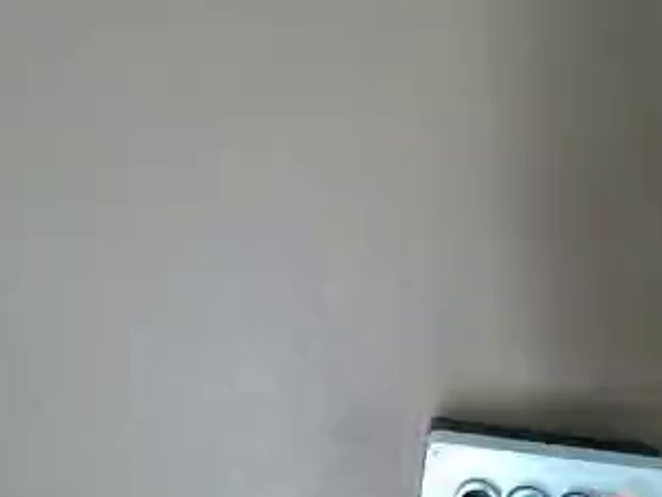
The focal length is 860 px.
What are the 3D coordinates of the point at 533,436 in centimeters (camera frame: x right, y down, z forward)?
(14.4, 13.4, 58.9)

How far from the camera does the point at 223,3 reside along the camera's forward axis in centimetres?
60.6

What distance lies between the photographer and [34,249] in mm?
631

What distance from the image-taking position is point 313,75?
0.601m

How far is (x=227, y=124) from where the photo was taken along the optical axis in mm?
610

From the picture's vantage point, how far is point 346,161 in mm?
602

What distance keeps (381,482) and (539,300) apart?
0.577 feet

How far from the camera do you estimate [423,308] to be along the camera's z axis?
60.1cm

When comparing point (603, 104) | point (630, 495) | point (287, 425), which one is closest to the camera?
point (630, 495)

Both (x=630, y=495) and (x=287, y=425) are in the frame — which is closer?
(x=630, y=495)

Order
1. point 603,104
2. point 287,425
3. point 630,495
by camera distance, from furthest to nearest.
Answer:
point 287,425 → point 603,104 → point 630,495

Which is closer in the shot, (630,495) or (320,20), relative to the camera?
(630,495)

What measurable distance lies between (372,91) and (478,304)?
16.2cm

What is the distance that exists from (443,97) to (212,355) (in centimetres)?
24.1

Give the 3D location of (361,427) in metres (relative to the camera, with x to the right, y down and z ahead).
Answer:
(0.022, 0.129, 0.610)

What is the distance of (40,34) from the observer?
621 mm

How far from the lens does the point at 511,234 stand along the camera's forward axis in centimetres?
59.1

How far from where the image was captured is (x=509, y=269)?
1.943 feet

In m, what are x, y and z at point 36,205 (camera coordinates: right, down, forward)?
(-0.200, -0.027, 0.628)

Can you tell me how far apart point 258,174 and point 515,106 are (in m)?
0.182

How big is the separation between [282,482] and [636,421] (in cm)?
26.2

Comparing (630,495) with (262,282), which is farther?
(262,282)

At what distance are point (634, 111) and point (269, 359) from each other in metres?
0.308
